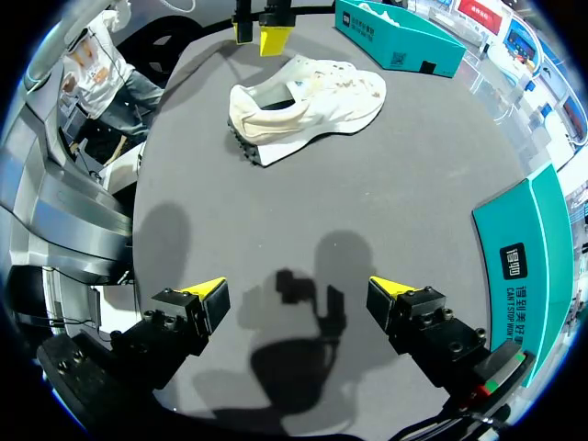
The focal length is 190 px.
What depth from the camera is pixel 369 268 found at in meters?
0.24

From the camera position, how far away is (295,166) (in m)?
0.29

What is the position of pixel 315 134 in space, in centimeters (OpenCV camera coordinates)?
(2.7, -12.1, 28.9)

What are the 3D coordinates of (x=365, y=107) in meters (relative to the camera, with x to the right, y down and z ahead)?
(0.110, -0.171, 0.276)

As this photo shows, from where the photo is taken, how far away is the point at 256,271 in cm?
24.4

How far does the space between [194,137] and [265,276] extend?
0.29 metres

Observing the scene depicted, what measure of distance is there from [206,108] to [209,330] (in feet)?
1.40

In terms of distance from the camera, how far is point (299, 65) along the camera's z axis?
22.7 centimetres

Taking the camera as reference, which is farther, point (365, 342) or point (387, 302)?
point (365, 342)

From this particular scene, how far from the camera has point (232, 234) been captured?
262mm

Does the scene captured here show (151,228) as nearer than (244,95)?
No

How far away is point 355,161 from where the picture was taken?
0.938 ft

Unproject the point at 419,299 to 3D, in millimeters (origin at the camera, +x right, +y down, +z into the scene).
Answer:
(49, 36, 62)

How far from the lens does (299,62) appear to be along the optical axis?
0.22 metres

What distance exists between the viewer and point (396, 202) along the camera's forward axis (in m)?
0.26

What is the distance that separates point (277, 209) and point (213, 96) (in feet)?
1.08

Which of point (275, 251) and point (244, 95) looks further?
point (275, 251)

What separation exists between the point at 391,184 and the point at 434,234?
0.10 meters

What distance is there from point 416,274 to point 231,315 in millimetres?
261

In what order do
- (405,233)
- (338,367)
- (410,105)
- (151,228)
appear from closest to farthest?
(338,367) < (405,233) < (151,228) < (410,105)

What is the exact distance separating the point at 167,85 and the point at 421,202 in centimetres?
74.0

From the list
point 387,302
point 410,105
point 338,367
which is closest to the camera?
point 387,302

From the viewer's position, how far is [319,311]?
0.22m
